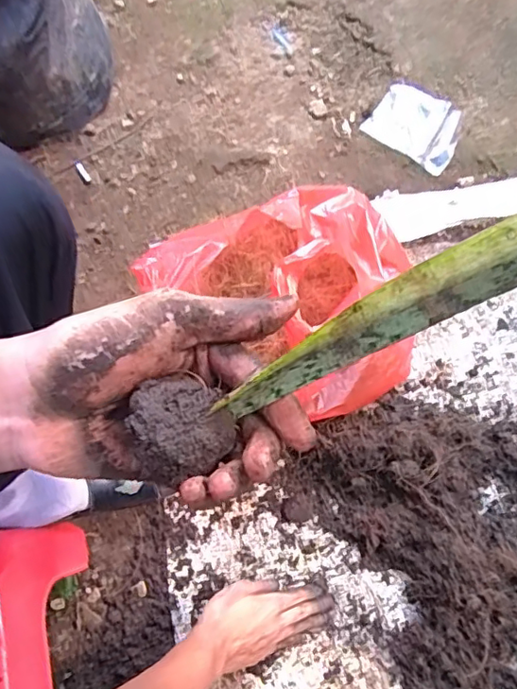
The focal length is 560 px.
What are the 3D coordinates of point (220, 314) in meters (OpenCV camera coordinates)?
(-0.014, -0.011, 0.240)

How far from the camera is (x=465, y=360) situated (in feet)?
2.46

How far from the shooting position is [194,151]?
0.87 metres

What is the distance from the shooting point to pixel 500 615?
0.58 m

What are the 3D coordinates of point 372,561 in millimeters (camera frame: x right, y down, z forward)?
(144, 273, 656)

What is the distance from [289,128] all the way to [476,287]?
763 mm

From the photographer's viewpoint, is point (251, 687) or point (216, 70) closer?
point (251, 687)

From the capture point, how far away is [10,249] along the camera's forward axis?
311mm

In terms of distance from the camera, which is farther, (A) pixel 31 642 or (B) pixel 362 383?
(B) pixel 362 383

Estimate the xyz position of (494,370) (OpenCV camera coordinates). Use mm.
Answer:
(325, 38, 740)

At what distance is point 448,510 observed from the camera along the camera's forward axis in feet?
2.06

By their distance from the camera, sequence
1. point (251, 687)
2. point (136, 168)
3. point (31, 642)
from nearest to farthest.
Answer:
point (31, 642) → point (251, 687) → point (136, 168)

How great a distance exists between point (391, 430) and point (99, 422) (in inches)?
20.24

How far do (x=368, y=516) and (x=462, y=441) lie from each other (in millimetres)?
151

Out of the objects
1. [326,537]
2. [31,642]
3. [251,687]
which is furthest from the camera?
[326,537]

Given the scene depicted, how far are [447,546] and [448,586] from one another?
44mm

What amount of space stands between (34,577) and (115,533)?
13.9cm

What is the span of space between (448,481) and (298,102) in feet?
2.01

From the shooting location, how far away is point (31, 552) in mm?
590

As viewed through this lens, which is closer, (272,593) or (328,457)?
(272,593)

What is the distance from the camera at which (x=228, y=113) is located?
2.945ft

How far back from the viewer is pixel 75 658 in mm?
649

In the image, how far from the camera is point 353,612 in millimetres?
631
